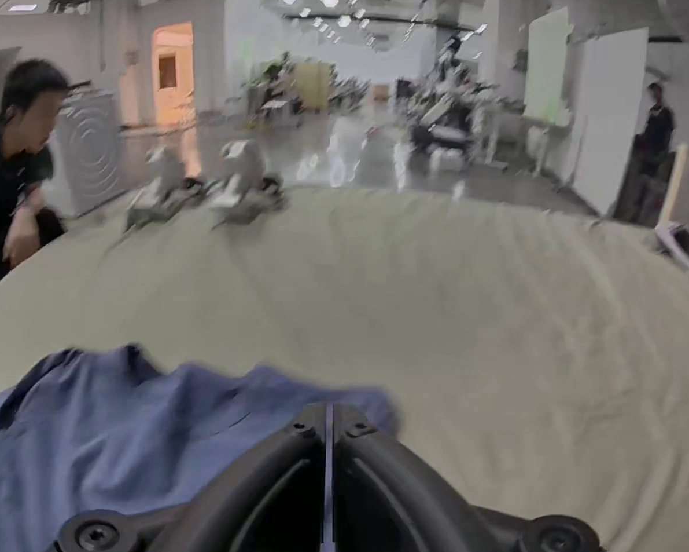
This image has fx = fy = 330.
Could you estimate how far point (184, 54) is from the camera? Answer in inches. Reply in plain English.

Depth: 204.8 inches.

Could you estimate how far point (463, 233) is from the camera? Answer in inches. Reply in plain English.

Depth: 29.0 inches.

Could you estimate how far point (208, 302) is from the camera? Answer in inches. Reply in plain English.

Depth: 18.4 inches.

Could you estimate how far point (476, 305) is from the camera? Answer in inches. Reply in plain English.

Depth: 19.7 inches.

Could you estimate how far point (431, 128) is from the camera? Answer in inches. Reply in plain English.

Depth: 141.4 inches.

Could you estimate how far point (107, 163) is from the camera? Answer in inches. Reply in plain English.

Depth: 74.5 inches.

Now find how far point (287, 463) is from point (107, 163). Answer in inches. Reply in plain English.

About 103.9 inches, straight-line.

